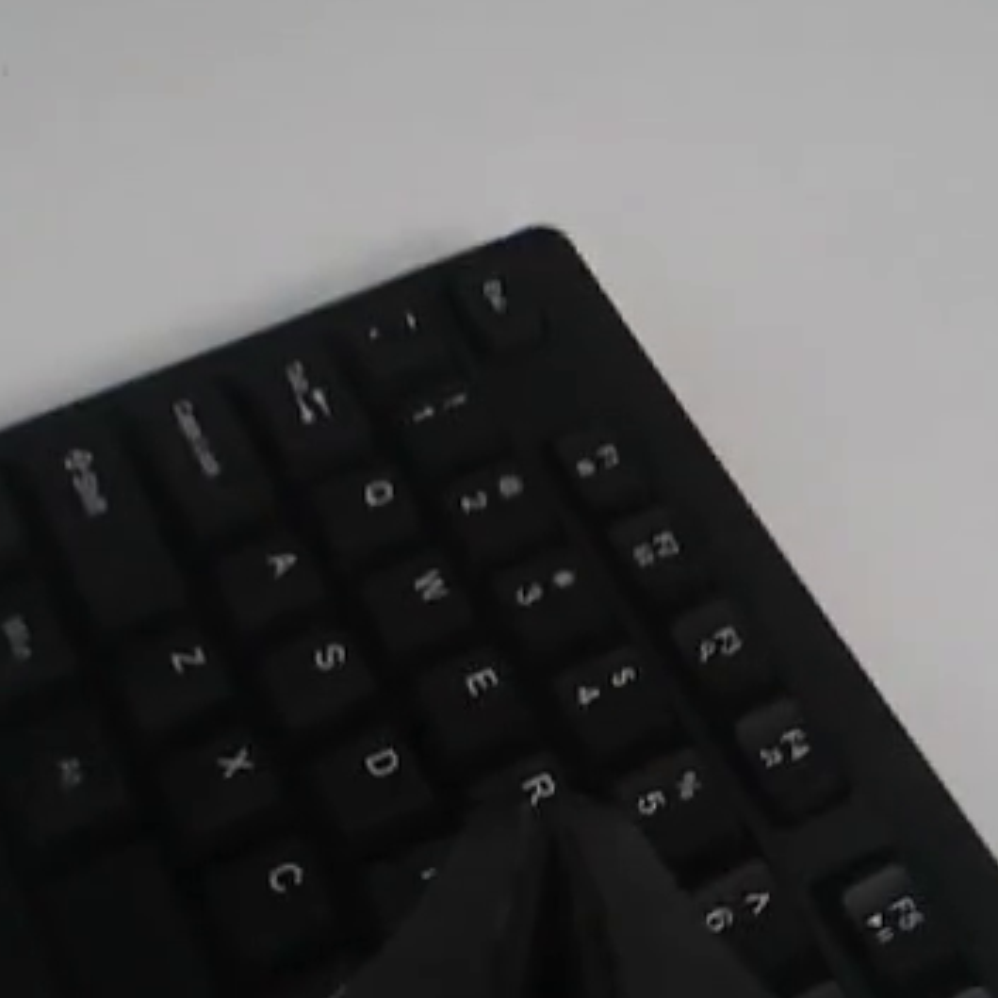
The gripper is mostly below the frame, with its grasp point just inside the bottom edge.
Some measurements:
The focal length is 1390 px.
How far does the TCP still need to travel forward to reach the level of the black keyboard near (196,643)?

0.095 metres

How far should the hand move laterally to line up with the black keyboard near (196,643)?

left: 0.051 metres

